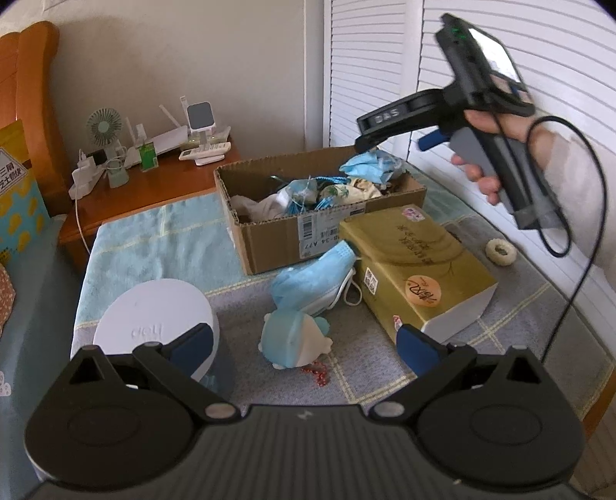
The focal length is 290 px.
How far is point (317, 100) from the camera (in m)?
0.886
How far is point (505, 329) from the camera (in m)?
0.235
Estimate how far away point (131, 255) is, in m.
0.327
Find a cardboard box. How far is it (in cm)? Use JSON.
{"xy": [418, 275], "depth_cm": 21.4}
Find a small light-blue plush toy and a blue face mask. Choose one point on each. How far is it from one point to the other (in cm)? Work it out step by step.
Small light-blue plush toy: at (293, 337), depth ≈ 20.3 cm
Blue face mask: at (313, 289), depth ≈ 24.3 cm
Gap in the image plane ≈ 3.5 cm
Depth gap = 24.3 − 20.3 = 4.0 cm
Straight-line distance = √(gap in the image plane² + depth gap²) = √(3.5² + 4.0²) = 5.3 cm
